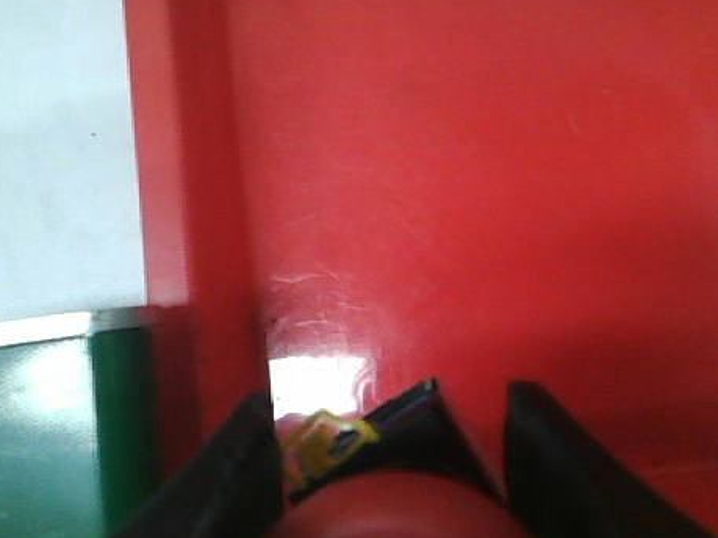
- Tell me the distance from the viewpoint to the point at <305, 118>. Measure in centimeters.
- 24.7 centimeters.
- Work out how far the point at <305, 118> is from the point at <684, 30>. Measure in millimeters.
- 123 millimeters.
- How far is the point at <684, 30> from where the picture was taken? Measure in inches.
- 9.4 inches.
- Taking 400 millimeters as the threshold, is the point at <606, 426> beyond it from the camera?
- Nope.
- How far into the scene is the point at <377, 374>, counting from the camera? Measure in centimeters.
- 23.6 centimeters.
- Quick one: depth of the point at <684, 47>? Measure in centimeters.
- 23.8 centimeters.
